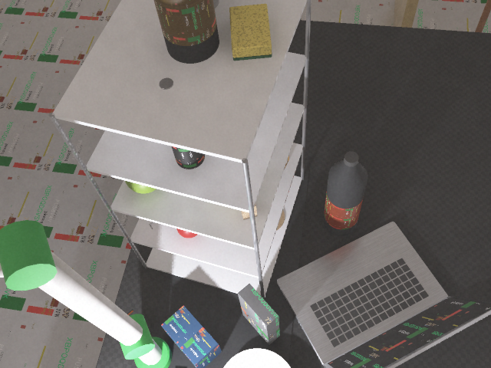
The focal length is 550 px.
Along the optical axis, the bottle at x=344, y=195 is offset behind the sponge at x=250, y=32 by 0.36m.
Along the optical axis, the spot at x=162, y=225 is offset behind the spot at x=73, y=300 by 0.46m.
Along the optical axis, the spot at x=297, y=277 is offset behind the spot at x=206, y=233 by 0.27m.
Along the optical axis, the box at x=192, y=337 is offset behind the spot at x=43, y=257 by 0.54m.
